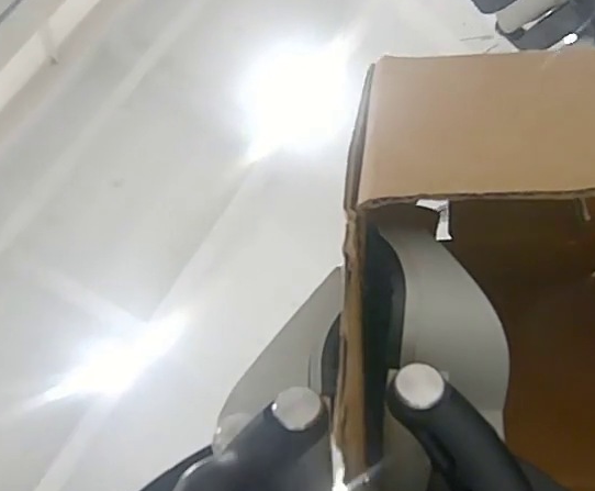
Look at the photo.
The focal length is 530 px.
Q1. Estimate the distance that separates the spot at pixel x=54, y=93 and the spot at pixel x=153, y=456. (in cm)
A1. Approx. 283.0 cm.

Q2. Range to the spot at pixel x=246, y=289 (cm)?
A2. Approx. 413.0 cm.

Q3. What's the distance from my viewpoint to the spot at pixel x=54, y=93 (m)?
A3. Approx. 4.147 m.

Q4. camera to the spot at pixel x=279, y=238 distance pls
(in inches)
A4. Approx. 164.7 in.

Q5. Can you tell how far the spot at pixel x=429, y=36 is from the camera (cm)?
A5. Approx. 437.7 cm.

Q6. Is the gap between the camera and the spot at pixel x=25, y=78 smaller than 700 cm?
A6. Yes.

